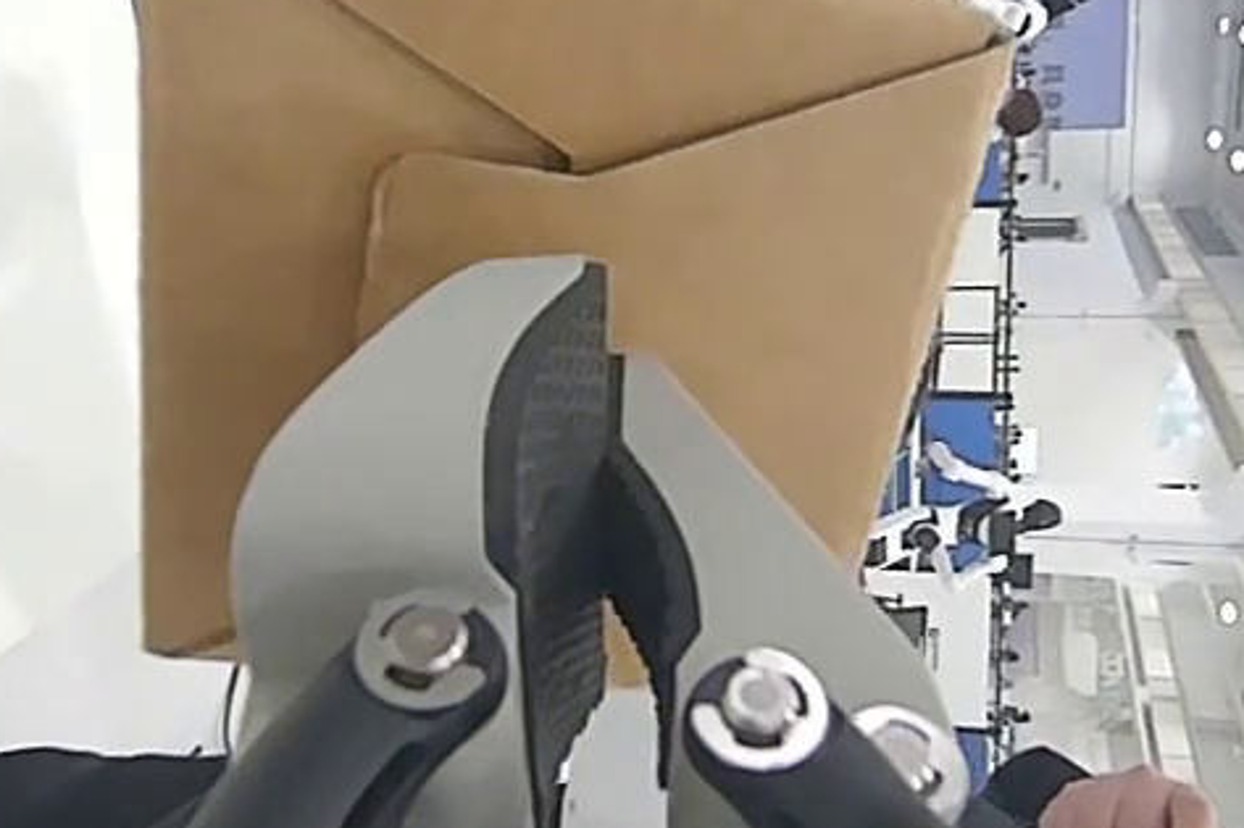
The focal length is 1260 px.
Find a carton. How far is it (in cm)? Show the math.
Position in the image: (532, 51)
Endpoints: (141, 248), (954, 245)
Size in pixels = √((954 − 141)² + (248 − 245)²) = 813 px
Real size ≈ 8.4 cm
Distance from the camera = focal length × real size ÷ size in pixels = 1260 × 8.4 ÷ 813 = 13.0 cm
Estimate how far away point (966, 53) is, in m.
0.12
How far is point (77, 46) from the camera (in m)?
0.56
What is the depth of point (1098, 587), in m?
6.55
